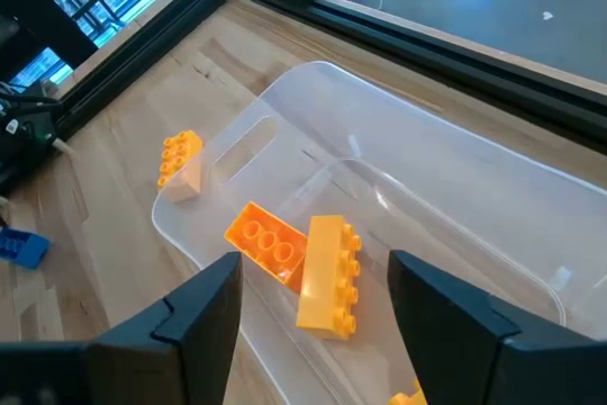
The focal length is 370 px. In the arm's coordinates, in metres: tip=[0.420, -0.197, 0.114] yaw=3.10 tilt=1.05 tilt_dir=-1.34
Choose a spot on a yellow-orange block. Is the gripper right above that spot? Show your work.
Yellow-orange block: pixel (261, 235)
Going straight down, the gripper lands at: (394, 356)
Gap right in the picture ~ -0.068 m
Gap up in the picture ~ 0.076 m
Picture right, in the arm's axes = (cos(yaw), sin(yaw)) = (cos(3.10), sin(3.10)) = (-0.999, 0.042)
Picture up, in the arm's axes = (-sin(yaw), cos(yaw)) = (-0.042, -0.999)
Move = gap right * picture right + gap up * picture up = -0.068 * (-0.999, 0.042) + 0.076 * (-0.042, -0.999) = (0.065, -0.079) m
Goal = tip + move = (0.420, -0.197) + (0.065, -0.079) = (0.485, -0.276) m
Distance to move = sqrt(0.065**2 + (-0.079)**2) = 0.102 m
Lined up (within 0.02 m)? 0.102 >= 0.02, so no
